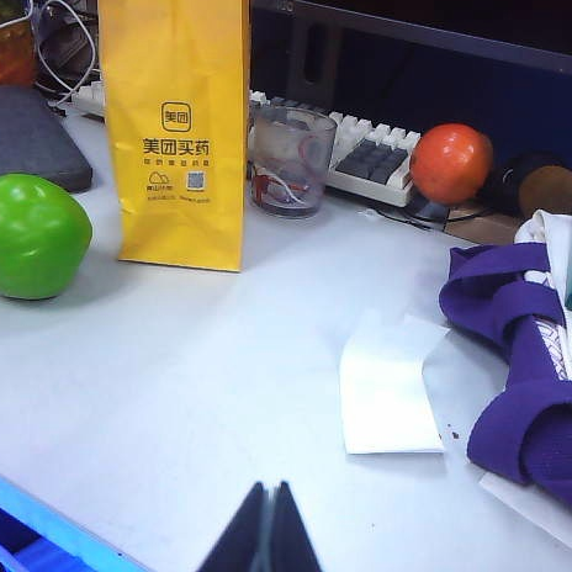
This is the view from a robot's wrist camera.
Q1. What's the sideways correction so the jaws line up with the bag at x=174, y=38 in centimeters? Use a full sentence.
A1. Seen from the wrist camera, the bag at x=174, y=38 is offset from the fingertips by 9.3 centimeters left.

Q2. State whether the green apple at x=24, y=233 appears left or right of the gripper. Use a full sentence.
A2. To grasp the green apple at x=24, y=233, the jaws have to slide left.

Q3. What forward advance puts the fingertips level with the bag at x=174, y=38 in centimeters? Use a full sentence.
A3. The forward offset of the bag at x=174, y=38 from the gripper's fingertips along the tool axis is 32.3 centimeters.

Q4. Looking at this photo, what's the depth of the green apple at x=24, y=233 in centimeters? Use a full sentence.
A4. Seen from the camera, the green apple at x=24, y=233 lies at a depth of 34.5 centimeters.

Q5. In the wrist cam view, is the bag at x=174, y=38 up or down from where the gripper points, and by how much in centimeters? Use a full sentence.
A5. In the wrist view, the vertical jog that puts the tool tip in line with the bag at x=174, y=38 is 2.2 centimeters up.

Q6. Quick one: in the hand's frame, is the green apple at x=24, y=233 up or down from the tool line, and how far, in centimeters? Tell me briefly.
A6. Shift 7.7 centimeters down.

